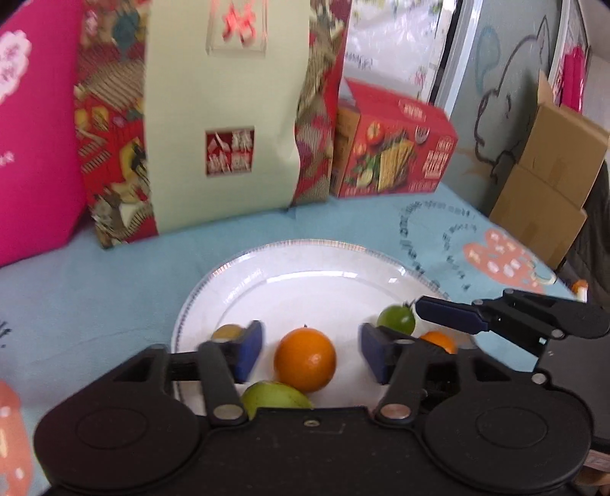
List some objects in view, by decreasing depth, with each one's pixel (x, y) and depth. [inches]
- brown cardboard box: [536, 214]; 31.5 in
- red food box: [387, 142]; 12.8 in
- white plate: [332, 288]; 8.9 in
- green tomato: [398, 318]; 7.1 in
- red and beige gift bag: [188, 112]; 6.9 in
- orange fruit: [438, 338]; 6.6 in
- orange fruit: [305, 359]; 5.6 in
- green pear: [270, 394]; 4.7 in

